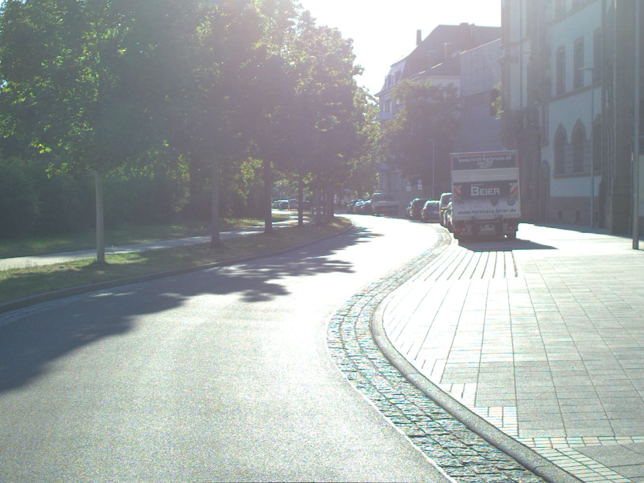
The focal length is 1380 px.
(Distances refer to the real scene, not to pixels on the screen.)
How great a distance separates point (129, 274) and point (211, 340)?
413 inches

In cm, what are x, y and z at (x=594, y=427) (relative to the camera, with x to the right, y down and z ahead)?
(179, 121, 909)

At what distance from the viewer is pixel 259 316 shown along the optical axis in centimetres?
1683

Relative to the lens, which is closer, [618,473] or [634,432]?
[618,473]

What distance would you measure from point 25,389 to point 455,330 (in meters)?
5.77

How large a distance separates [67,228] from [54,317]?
1081 inches

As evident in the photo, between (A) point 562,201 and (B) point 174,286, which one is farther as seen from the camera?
(A) point 562,201

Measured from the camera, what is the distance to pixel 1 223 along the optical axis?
37.2m

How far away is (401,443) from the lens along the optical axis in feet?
28.2

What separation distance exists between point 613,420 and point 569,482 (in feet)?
5.99

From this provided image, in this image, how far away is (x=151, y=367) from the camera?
11.9 m

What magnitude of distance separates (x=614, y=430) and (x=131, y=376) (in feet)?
13.9

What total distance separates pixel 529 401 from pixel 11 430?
377cm

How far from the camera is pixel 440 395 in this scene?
10.6m

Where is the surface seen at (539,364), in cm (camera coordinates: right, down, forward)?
(191, 107, 1215)

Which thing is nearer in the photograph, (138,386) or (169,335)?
(138,386)

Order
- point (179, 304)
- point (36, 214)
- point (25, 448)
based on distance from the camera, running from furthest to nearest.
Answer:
point (36, 214) → point (179, 304) → point (25, 448)

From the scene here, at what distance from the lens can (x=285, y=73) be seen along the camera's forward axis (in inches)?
1429

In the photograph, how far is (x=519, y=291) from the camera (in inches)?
801

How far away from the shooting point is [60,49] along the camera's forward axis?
26.6 m

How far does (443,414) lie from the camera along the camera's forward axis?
389 inches

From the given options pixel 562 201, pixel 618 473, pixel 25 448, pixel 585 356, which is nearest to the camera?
pixel 618 473

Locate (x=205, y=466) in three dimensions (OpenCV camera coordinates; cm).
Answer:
(-65, 124, 767)
